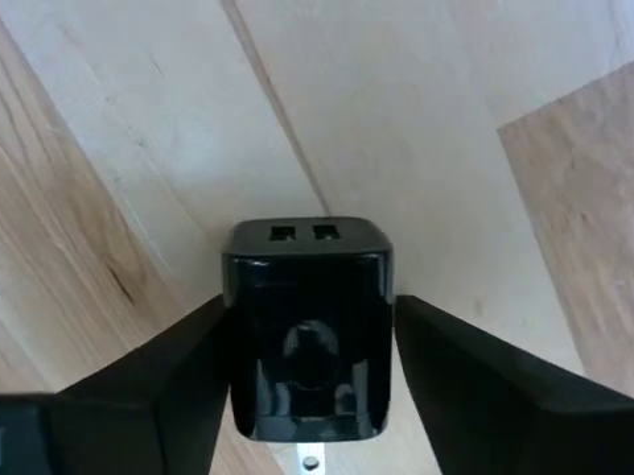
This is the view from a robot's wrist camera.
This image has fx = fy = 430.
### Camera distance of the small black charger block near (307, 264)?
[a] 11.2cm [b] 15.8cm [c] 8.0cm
[c] 8.0cm

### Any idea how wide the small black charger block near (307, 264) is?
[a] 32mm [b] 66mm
[a] 32mm

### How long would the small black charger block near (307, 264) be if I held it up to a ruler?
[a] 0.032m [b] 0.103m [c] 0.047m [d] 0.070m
[c] 0.047m

